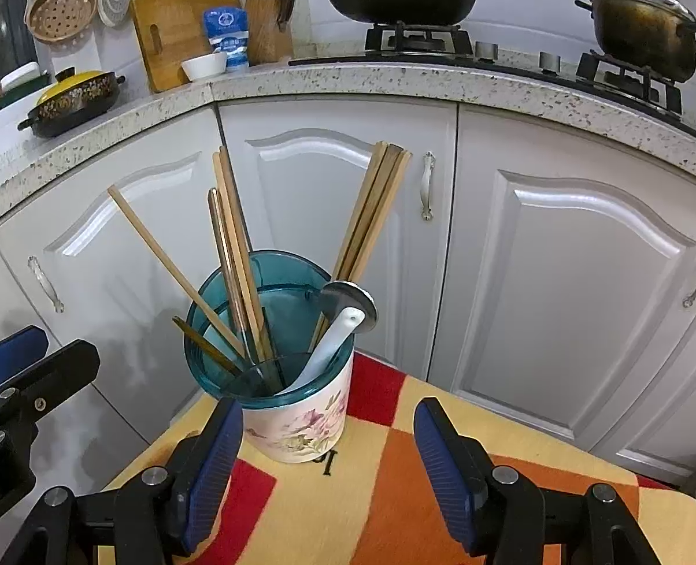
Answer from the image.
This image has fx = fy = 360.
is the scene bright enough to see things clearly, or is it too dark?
bright enough to see clearly

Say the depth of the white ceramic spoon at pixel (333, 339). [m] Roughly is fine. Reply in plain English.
The white ceramic spoon at pixel (333, 339) appears at a camera distance of 0.22 m.

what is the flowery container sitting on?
a colorful checkered cloth

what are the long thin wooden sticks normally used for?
picking up food

